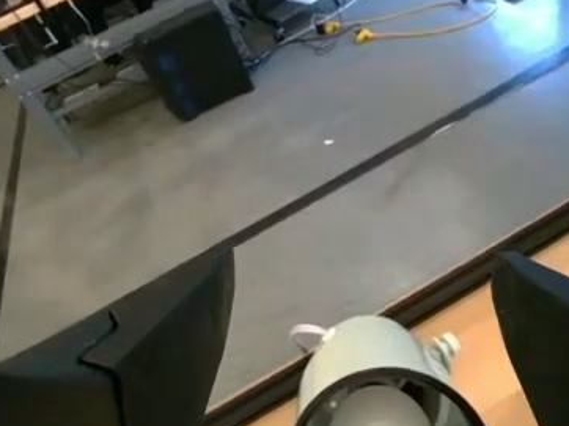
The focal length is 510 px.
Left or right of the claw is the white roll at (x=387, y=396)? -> Right.
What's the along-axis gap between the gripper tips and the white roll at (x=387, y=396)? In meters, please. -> 0.13 meters.
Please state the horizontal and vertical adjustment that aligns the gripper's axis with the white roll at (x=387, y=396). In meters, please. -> 0.03 meters to the right, 0.16 meters down.
